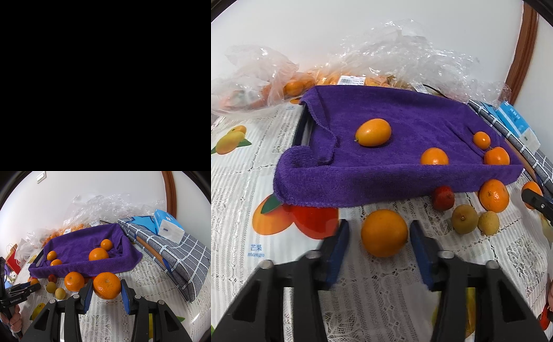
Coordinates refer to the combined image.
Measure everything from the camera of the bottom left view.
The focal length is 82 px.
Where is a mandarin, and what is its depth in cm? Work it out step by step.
Location: (107, 285)
Edges: (93, 285), (121, 285)
Size in the image = 121 − 93 = 28 px
Real size ≈ 3.7 cm
Distance from the camera = focal length × real size / size in the image = 82 × 3.7 / 28 = 10.8 cm
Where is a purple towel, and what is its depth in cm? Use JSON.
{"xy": [79, 246], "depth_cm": 27.0}
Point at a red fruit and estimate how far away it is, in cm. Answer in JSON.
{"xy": [52, 277], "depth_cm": 16.6}
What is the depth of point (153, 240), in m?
0.152
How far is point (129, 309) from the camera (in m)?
0.066
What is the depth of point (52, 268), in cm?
16.5
